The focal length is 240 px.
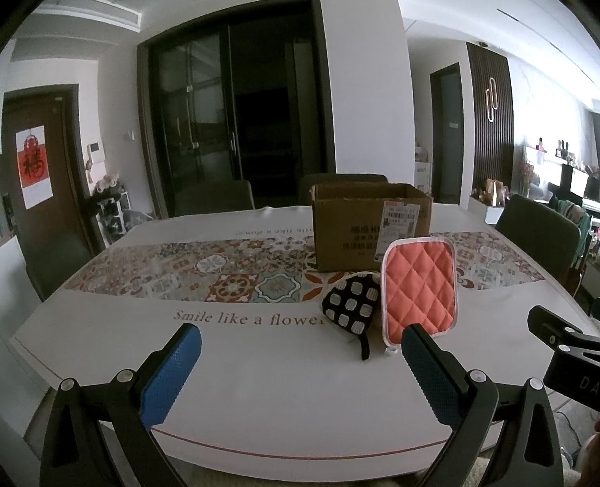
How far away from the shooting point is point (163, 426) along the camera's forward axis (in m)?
0.197

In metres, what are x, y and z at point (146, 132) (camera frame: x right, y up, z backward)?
(-1.300, 0.964, -1.606)

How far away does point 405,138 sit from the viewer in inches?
59.82

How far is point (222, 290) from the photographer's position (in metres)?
0.467

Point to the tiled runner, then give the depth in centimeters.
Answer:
[224,272], 52.7 centimeters

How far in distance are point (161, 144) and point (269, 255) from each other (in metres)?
1.854

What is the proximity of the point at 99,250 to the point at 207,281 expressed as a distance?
2126 millimetres

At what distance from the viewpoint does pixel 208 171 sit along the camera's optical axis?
185.4 cm

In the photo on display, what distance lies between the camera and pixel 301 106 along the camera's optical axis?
163.9 cm

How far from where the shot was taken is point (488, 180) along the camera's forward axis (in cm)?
207.0

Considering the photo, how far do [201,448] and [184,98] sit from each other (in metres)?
2.188

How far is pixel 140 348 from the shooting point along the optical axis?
317 millimetres

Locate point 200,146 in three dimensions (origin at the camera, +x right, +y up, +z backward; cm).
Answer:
(-81.1, 80.4, -176.8)

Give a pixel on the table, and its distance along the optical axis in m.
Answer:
[264,382], 0.268 m

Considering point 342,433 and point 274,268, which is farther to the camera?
point 274,268

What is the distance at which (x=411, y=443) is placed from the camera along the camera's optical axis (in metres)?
0.169

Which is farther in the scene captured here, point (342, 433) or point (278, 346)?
point (278, 346)

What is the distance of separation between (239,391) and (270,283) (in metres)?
0.244

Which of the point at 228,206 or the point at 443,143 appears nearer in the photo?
the point at 228,206
